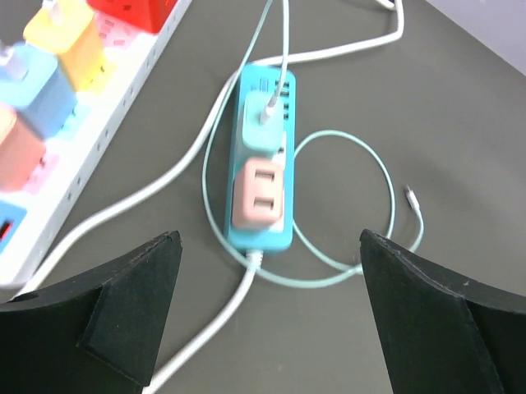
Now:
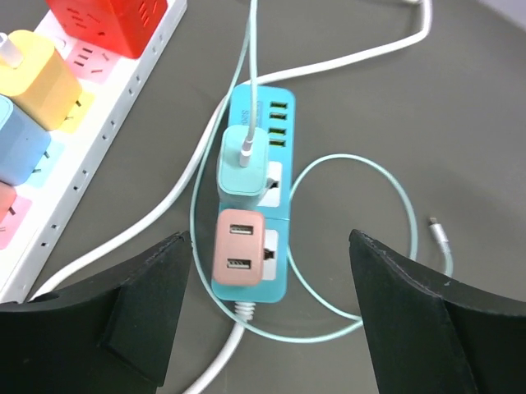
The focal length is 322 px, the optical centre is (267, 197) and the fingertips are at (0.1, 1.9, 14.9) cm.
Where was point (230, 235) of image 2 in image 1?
[255, 180]
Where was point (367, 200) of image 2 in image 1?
[354, 171]
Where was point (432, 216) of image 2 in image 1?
[406, 185]
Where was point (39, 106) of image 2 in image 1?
[74, 67]
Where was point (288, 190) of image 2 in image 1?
[291, 156]
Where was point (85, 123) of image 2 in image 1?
[108, 88]
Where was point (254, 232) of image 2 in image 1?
[275, 180]
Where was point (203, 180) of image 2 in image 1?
[213, 148]
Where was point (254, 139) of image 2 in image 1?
[277, 101]
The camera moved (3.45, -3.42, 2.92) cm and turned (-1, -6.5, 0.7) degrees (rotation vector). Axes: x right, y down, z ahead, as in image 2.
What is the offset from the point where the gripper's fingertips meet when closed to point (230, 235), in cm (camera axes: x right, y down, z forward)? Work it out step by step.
Match in image 1: (255, 180)
Lens distortion: small
Corrected for the turn = (255, 180) rotated by (1, 6.5, -0.7) degrees = (291, 174)
Shift in x = 291 − 230 = 61 px
Pixels from centre = 291 − 267 = 24 px
Depth = (focal length × move right − pixels from centre × move ahead) ÷ shift = (322 × 3.45 − 24 × 2.92) ÷ 61 = (1110.9 − 70.08) ÷ 61 = 1040.82 ÷ 61 = 17.1 cm
Right of the camera = (x − centre x) × depth ÷ focal length = (230 − 267) × 17.1 ÷ 322 = -2.0 cm
Down from the camera = (y − centre y) × depth ÷ focal length = (235 − 197) × 17.1 ÷ 322 = 2.0 cm
From the fingertips = (right, down, depth) − fingertips = (-2.0, 2.0, 17.1) − (0.1, 1.9, 14.9) = (-2.1, 0.1, 2.2) cm
Between the fingers? maybe
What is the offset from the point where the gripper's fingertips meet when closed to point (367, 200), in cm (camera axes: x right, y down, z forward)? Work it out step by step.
Match in image 1: (354, 171)
Lens distortion: small
Corrected for the turn = (354, 171) rotated by (1, 6.5, -0.7) degrees = (394, 163)
Shift in y = 163 − 200 = -37 px
Pixels from centre = 163 − 197 = -34 px
Depth = (focal length × move down − pixels from centre × move ahead) ÷ shift = (322 × (-3.42) − (-34) × 2.92) ÷ (-37) = (-1101.24 − (-99.28)) ÷ (-37) = -1001.96 ÷ (-37) = 27.1 cm
Right of the camera = (x − centre x) × depth ÷ focal length = (367 − 267) × 27.1 ÷ 322 = 8.4 cm
Down from the camera = (y − centre y) × depth ÷ focal length = (200 − 197) × 27.1 ÷ 322 = 0.3 cm
From the fingertips = (right, down, depth) − fingertips = (8.4, 0.3, 27.1) − (0.1, 1.9, 14.9) = (8.3, -1.6, 12.2) cm
Between the fingers? no
